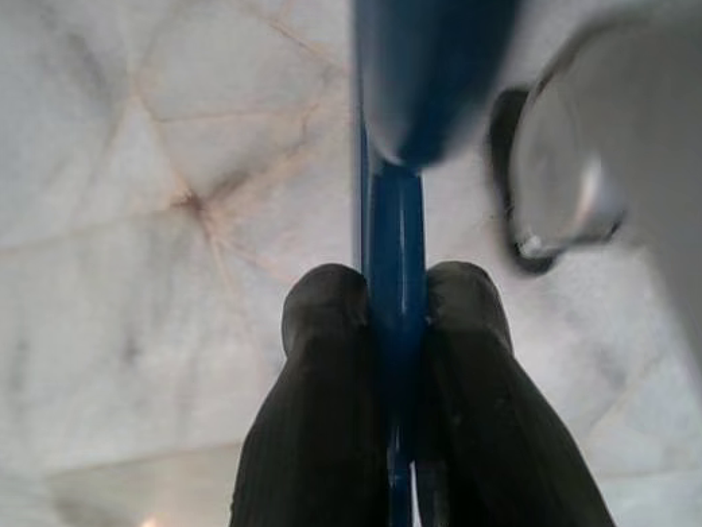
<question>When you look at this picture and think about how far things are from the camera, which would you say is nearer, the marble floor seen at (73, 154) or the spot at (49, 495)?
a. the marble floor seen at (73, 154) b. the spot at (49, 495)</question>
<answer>a</answer>
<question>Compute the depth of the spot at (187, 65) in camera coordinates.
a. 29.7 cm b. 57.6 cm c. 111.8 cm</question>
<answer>b</answer>
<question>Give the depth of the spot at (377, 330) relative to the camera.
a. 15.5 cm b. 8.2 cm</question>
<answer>b</answer>
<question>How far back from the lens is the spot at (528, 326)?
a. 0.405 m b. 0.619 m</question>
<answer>b</answer>
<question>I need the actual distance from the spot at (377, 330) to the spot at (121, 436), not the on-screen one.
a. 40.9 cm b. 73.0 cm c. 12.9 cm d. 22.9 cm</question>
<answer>b</answer>
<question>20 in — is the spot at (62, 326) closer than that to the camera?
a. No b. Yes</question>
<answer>a</answer>
